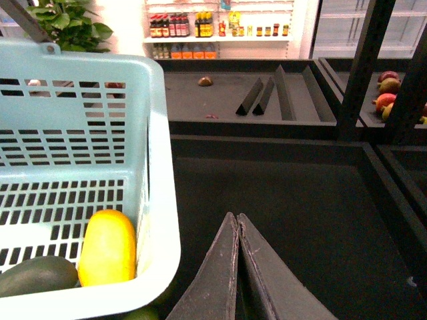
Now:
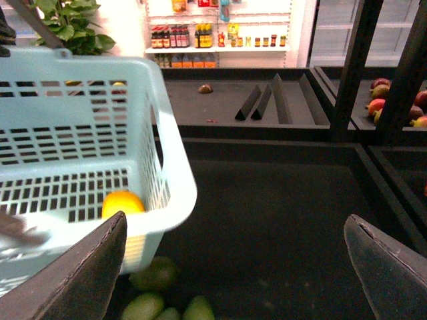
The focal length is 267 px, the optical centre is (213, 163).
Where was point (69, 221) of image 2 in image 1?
[51, 238]
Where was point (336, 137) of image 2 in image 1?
[342, 134]
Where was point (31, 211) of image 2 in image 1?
[11, 222]
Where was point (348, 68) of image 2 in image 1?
[358, 62]
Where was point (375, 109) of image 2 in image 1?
[384, 104]
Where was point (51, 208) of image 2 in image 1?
[34, 221]
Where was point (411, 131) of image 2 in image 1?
[422, 128]
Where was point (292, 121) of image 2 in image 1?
[296, 116]
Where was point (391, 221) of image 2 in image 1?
[402, 228]
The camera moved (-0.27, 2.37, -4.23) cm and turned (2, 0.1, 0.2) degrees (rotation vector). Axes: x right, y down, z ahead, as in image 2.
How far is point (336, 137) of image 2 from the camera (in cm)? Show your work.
In image 1: (342, 134)
Lens distortion: small
Without the rotation = (342, 134) rotated by (-2, -0.1, -0.2) degrees = (341, 143)
Parallax in y = 143 - 137 = 6 px, too small to triangulate
Depth ≈ 80.8 cm
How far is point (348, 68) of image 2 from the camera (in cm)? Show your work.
In image 1: (358, 62)
Lens distortion: small
Without the rotation = (358, 62) rotated by (-2, -0.1, -0.2) degrees = (355, 72)
Parallax in x = 355 - 348 = 7 px, too small to triangulate
Depth ≈ 70.0 cm
